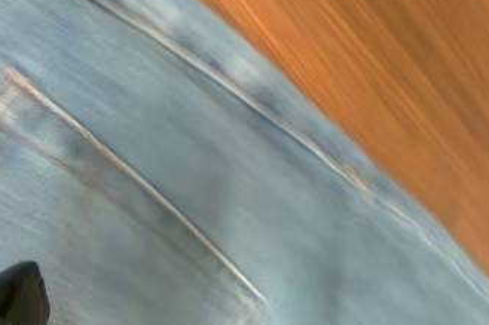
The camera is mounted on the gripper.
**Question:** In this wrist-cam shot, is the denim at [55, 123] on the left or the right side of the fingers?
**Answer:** Left

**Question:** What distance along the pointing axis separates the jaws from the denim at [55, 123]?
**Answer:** 2.8 inches

